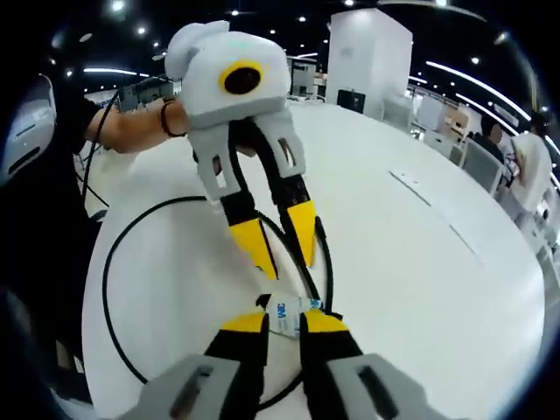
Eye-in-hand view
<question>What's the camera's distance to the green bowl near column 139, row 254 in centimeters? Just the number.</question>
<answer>Not visible</answer>
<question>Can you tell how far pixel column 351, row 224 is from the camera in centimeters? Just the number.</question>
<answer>22.1</answer>
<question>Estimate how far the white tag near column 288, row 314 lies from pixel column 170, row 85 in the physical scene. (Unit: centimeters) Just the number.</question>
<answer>594.5</answer>
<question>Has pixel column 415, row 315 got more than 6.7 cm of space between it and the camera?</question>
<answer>Yes</answer>
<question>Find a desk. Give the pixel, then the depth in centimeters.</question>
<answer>column 420, row 280, 16.0 cm</answer>
